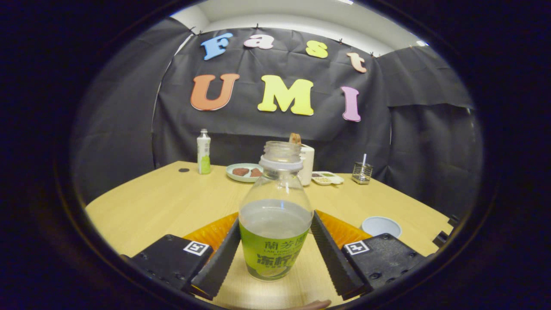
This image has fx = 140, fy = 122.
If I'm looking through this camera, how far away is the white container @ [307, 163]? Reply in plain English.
Around 18.4 inches.
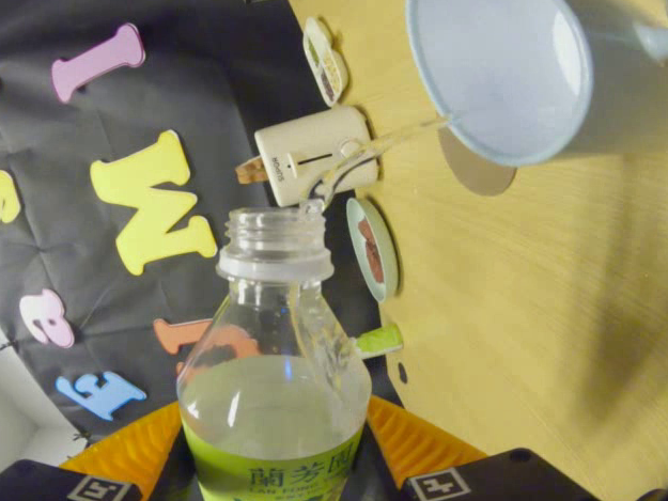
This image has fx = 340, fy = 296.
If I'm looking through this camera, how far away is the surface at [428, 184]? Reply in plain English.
Around 14.3 inches.
